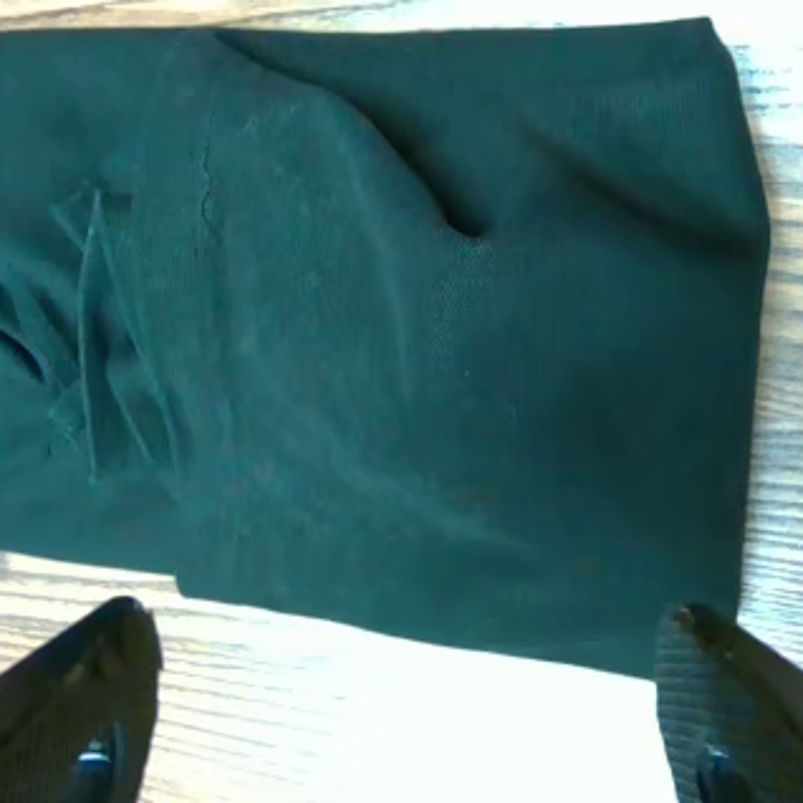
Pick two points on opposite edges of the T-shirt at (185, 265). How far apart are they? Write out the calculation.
True span ≈ 17.9 cm
Edges: (182, 31), (191, 594)
Span in pixels = sqrt((191 - 182)^2 + (594 - 31)^2) = 563 px
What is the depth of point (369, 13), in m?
0.211
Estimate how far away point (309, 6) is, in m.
0.216
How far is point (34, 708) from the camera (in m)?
0.066
